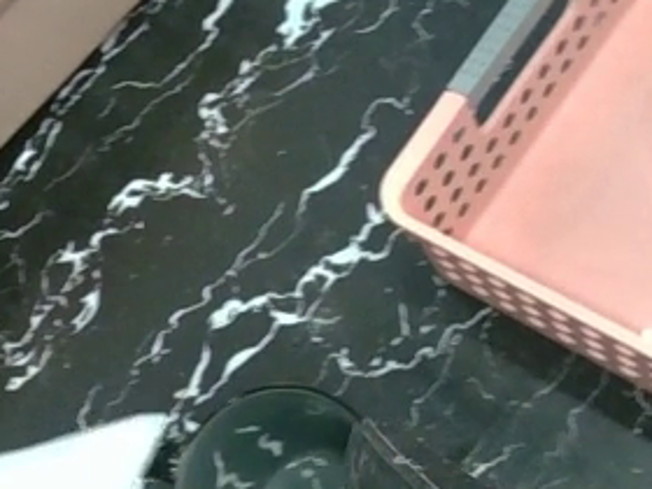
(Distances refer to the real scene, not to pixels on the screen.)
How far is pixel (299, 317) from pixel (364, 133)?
11.1cm
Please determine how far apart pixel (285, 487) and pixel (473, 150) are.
18.4cm
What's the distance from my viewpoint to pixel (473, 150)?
49.2cm
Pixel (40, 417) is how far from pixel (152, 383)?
7.2cm
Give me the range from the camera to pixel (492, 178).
51.9cm
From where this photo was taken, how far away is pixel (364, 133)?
57.4cm
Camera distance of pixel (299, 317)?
53.7cm
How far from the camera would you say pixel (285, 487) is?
49.2cm
